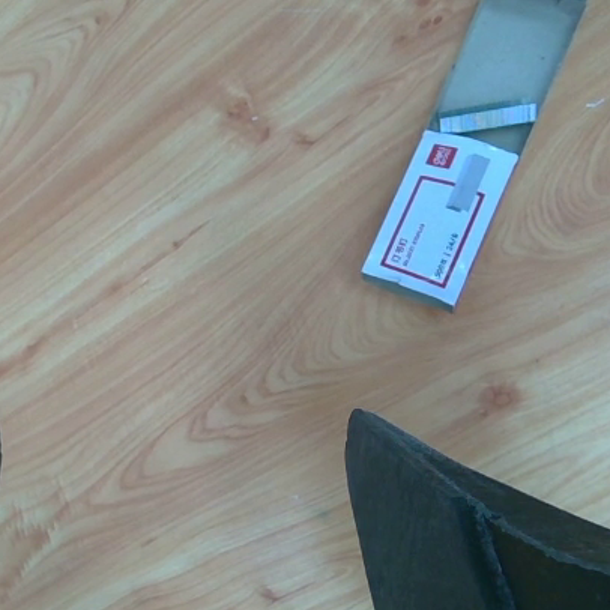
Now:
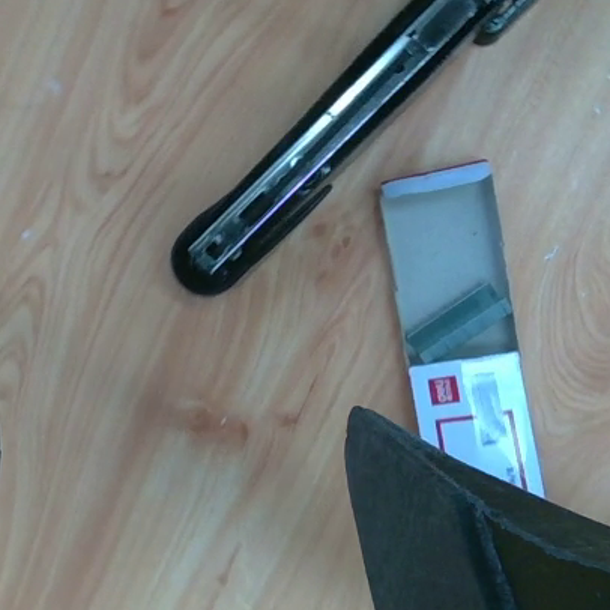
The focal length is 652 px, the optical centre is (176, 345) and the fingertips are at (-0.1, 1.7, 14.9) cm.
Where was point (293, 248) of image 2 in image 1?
[393, 6]
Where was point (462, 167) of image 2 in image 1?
out of view
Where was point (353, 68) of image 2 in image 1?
out of view
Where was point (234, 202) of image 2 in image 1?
out of view
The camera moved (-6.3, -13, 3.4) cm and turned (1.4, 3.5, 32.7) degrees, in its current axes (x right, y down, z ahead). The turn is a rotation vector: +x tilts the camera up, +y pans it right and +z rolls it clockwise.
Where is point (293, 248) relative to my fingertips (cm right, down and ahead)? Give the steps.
Same point in image 1: (393, 6)
Lens distortion: small
Corrected for the turn = (393, 6) rotated by (-1.4, -3.5, -32.7) degrees = (142, -23)
Shift in y = -23 - 248 = -271 px
Pixels from centre = -23 - 345 = -368 px
Depth = (focal length · move down - pixels from centre · move ahead) / shift = (652 · (-13) - (-368) · 3.4) / (-271) = (-8476 - (-1251.2)) / (-271) = -7224.8 / (-271) = 26.7 cm
Right of the camera = (x - centre x) · depth / focal length = (293 - 176) · 26.7 / 652 = 4.8 cm
Down from the camera = (y - centre y) · depth / focal length = (248 - 345) · 26.7 / 652 = -4.0 cm
Offset = (right, down, depth) - fingertips = (4.8, -4.0, 26.7) - (-0.1, 1.7, 14.9) = (4.9, -5.7, 11.8) cm
Between the fingers? no
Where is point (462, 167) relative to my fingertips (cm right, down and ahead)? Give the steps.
Same point in image 1: out of view, so can't triangulate
Depth by eye ≈ 23.3 cm
Right of the camera = (x - centre x) · depth / focal length = (462 - 176) · 23.3 / 652 = 10.2 cm
Down from the camera = (y - centre y) · depth / focal length = (167 - 345) · 23.3 / 652 = -6.4 cm
Offset = (right, down, depth) - fingertips = (10.2, -6.4, 23.3) - (-0.1, 1.7, 14.9) = (10.3, -8.1, 8.4) cm
Between the fingers? no
